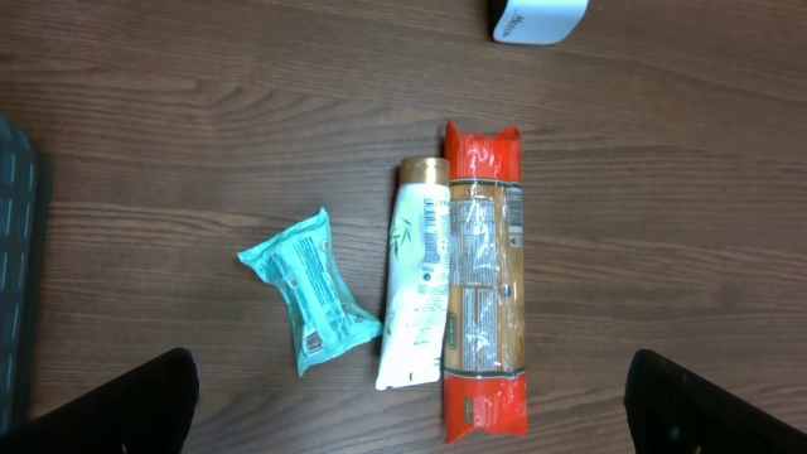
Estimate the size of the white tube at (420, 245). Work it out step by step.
Real size: about 21.0 cm
Edges: (408, 385), (428, 158)
Size in pixels = sqrt((428 - 408)^2 + (385 - 158)^2) = 228 px
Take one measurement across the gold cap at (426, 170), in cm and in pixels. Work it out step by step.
Real size: about 4.5 cm
Edges: (400, 170), (448, 171)
Size in pixels = sqrt((448 - 400)^2 + (171 - 170)^2) = 48 px
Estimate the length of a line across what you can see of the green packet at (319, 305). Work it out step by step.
Real size: about 12.0 cm
Edges: (282, 233), (343, 352)
Size in pixels = sqrt((343 - 282)^2 + (352 - 233)^2) = 134 px
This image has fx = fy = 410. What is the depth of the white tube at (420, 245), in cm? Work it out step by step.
Depth = focal length * real size / size in pixels = 410 * 21.0 / 228 = 37.8 cm
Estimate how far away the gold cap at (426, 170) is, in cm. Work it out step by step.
Depth = focal length * real size / size in pixels = 410 * 4.5 / 48 = 38.4 cm
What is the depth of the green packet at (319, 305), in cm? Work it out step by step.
Depth = focal length * real size / size in pixels = 410 * 12.0 / 134 = 36.7 cm
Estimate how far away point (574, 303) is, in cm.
44.5
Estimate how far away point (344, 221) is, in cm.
39.8
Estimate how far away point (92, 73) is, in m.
0.362
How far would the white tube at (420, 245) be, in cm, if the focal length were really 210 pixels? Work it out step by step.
Depth = focal length * real size / size in pixels = 210 * 21.0 / 228 = 19.3 cm
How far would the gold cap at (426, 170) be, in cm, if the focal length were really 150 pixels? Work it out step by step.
Depth = focal length * real size / size in pixels = 150 * 4.5 / 48 = 14.1 cm
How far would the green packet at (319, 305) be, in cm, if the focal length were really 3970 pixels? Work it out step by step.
Depth = focal length * real size / size in pixels = 3970 * 12.0 / 134 = 355.5 cm
